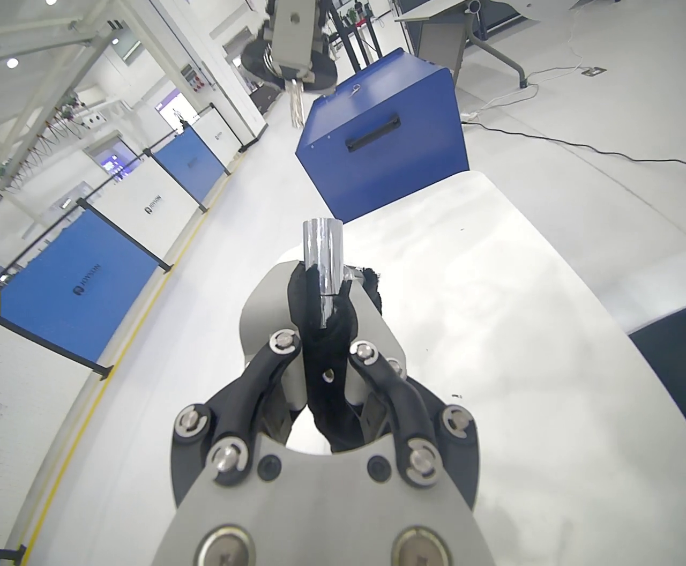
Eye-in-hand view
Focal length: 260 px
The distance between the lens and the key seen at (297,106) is 0.5 ft.
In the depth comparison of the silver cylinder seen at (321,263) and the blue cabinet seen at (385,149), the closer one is the silver cylinder.
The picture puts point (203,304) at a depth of 7.3 ft.
